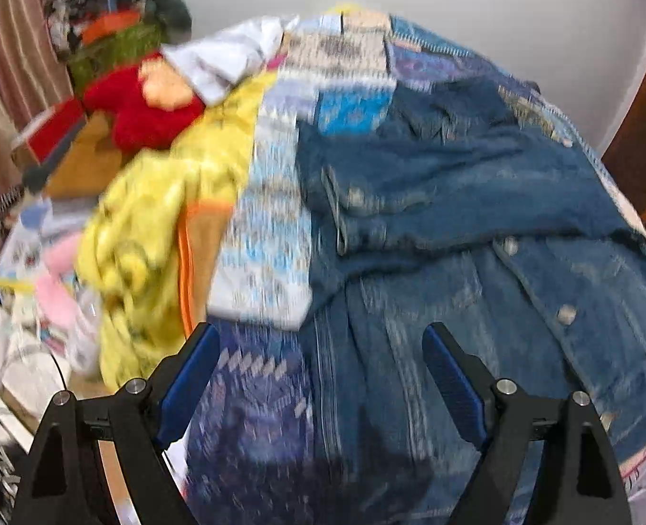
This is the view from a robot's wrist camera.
Q: how far is the blue denim jacket at <462, 208> from the yellow garment at <154, 208> in real life
A: 0.309m.
Q: Let me know the depth of the white cloth at <224, 56>.
A: 0.487m.
Q: Which one is closer to the lens, the patchwork bedspread at <272, 237> or the yellow garment at <154, 208>, in this image?
A: The yellow garment.
Q: What distance separates the blue denim jacket at <462, 208> from the camera?
A: 0.297m.
Q: Guess how far the surface at <274, 364> is from the lens.
A: 0.241m.
